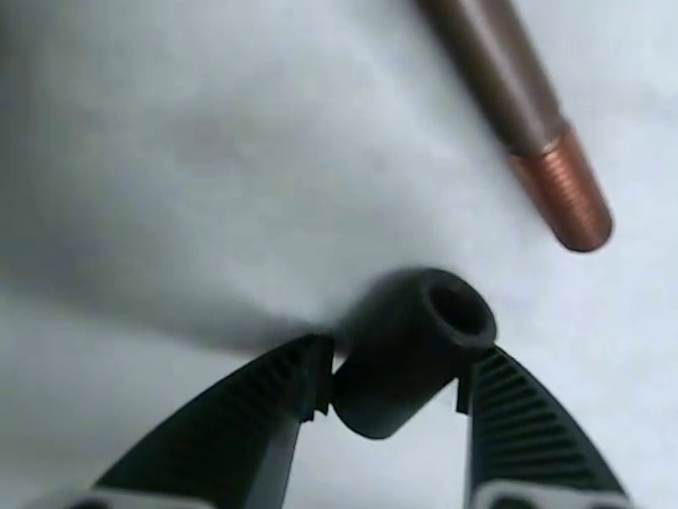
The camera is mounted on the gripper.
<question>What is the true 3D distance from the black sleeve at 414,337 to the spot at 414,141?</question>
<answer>4.1 cm</answer>
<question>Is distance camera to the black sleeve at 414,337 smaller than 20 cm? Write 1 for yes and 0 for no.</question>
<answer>1</answer>
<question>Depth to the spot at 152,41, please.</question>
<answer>9.8 cm</answer>
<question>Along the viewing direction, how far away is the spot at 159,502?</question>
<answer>7.7 cm</answer>
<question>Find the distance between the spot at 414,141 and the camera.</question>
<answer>11.3 cm</answer>
